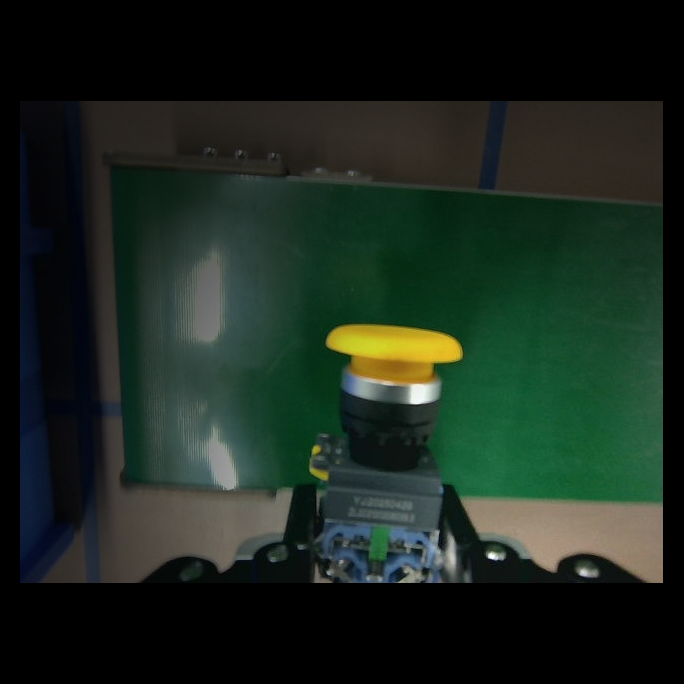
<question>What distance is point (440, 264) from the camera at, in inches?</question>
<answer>About 8.2 inches.</answer>
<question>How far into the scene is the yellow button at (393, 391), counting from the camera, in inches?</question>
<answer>5.3 inches, roughly.</answer>
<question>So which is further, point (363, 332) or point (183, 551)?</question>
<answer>Farther: point (183, 551)</answer>
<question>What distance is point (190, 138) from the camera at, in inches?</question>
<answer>About 9.8 inches.</answer>
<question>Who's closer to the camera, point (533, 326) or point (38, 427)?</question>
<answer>I'd say point (533, 326).</answer>
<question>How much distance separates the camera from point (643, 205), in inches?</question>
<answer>The depth is 8.1 inches.</answer>
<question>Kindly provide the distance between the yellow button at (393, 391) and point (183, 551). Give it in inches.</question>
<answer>About 9.6 inches apart.</answer>
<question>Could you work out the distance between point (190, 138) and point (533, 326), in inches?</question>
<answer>Straight line: 7.9 inches.</answer>
